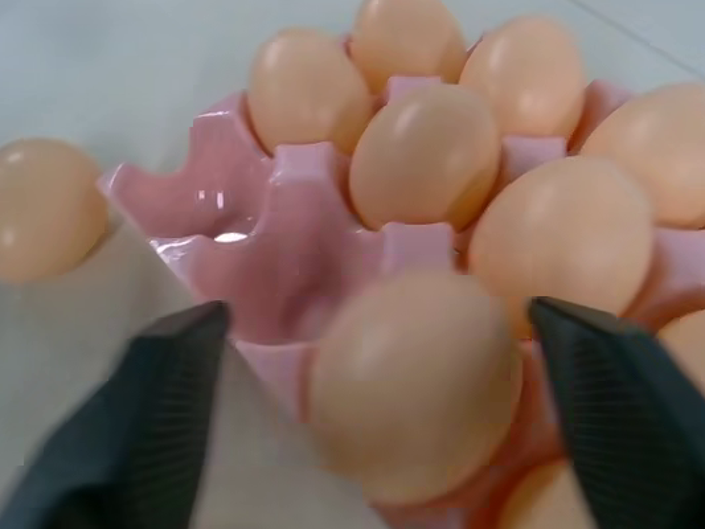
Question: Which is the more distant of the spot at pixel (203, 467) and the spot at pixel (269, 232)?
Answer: the spot at pixel (269, 232)

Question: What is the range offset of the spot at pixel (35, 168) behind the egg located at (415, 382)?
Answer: approximately 0.068 m

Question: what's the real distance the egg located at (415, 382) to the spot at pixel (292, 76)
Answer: approximately 0.106 m

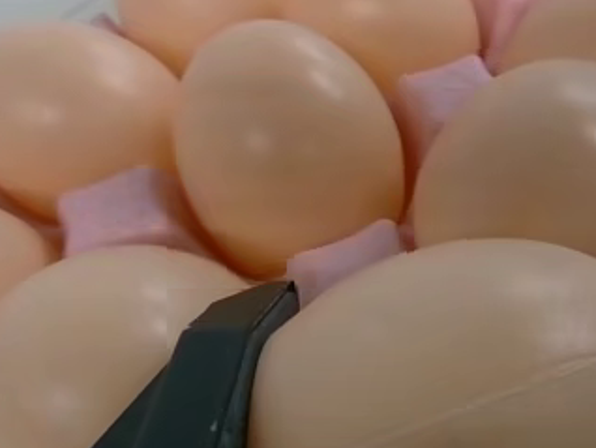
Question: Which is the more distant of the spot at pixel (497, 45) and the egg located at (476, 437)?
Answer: the spot at pixel (497, 45)

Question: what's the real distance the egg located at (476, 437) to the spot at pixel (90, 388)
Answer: approximately 0.048 m

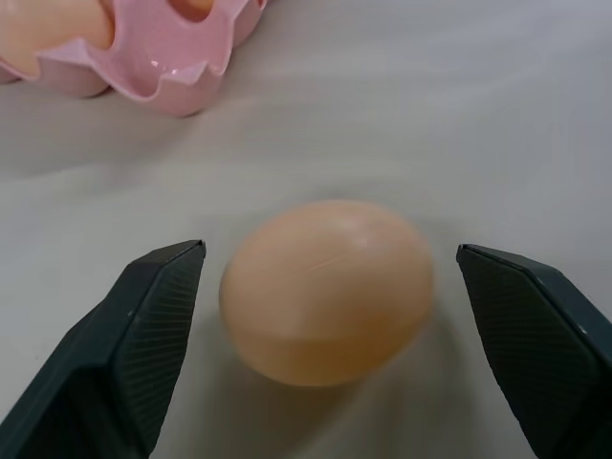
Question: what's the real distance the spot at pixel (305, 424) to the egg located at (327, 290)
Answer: approximately 0.030 m

